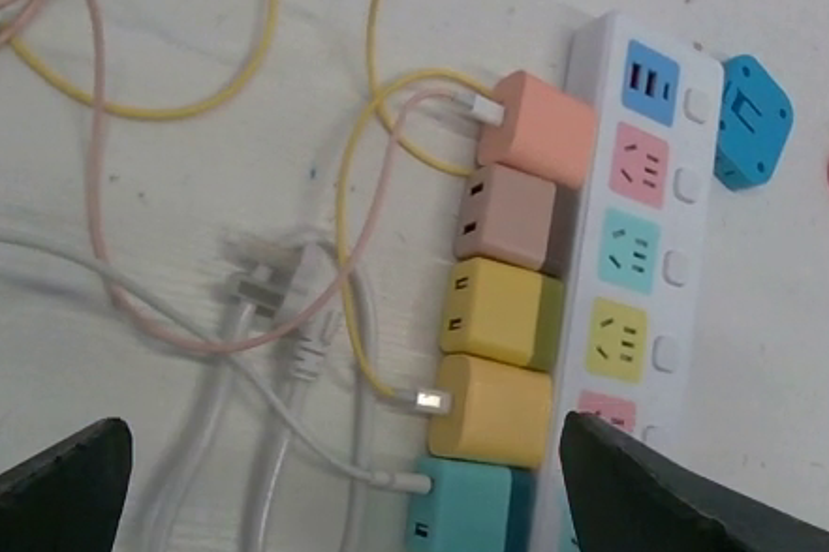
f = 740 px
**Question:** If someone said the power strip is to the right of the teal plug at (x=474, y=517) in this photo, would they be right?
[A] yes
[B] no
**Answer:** A

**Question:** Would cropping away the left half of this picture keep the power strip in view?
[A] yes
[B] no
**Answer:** A

